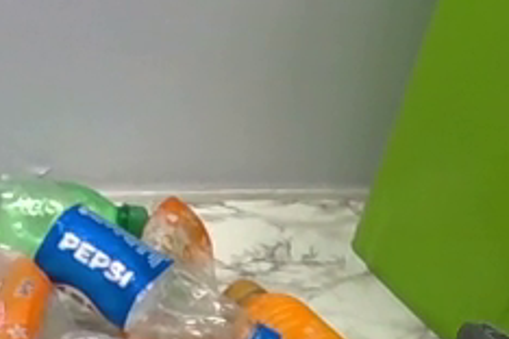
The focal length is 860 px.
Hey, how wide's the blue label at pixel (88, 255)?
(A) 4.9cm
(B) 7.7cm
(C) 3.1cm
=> A
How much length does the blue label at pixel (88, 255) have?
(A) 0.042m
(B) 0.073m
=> B
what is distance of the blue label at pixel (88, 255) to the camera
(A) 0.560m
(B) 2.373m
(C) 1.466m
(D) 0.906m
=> A
